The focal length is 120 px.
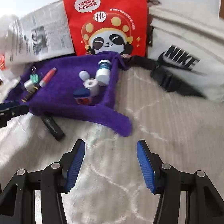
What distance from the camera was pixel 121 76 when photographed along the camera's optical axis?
12.55 inches

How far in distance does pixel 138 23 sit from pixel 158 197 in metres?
0.379

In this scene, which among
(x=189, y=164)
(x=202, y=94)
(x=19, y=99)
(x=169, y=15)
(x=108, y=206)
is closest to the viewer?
(x=108, y=206)

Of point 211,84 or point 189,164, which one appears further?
point 211,84

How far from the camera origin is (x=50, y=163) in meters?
0.188

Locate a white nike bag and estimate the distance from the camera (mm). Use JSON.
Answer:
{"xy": [197, 60], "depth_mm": 209}

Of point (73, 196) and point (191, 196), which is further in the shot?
point (73, 196)

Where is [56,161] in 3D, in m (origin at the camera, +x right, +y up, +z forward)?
(-0.098, -0.088, 0.190)

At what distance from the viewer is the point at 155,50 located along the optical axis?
0.296 m

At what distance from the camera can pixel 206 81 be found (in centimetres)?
21.9

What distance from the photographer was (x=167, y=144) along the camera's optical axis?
0.636 ft

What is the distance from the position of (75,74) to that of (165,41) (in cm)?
26.7

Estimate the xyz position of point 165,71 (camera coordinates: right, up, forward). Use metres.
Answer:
(0.125, 0.094, 0.254)

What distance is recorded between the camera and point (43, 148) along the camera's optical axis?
0.208 metres

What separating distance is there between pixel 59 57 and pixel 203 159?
0.486m

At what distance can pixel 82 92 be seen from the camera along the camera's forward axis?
0.238 meters

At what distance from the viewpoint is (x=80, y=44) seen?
33.0cm

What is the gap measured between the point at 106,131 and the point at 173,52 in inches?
9.66

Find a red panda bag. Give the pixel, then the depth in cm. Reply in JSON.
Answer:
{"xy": [106, 16], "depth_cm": 25.5}
